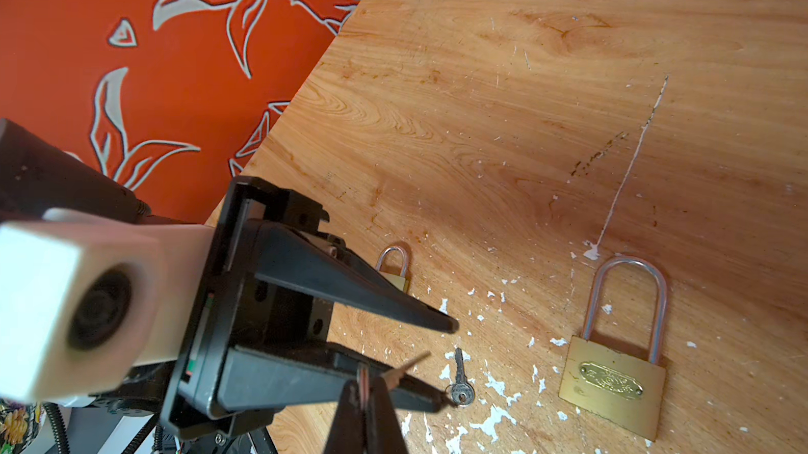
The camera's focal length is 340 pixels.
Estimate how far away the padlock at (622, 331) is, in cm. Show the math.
True span ≈ 11.4 cm
Opposite edges: (606, 418), (637, 258)
Span in the image = √((637 − 606)² + (418 − 258)²) = 163 px
Distance from the camera = focal length × true span / span in the image = 340 × 11.4 / 163 = 23.8 cm
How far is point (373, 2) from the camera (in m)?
0.662
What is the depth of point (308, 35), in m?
0.708
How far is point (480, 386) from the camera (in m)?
0.300
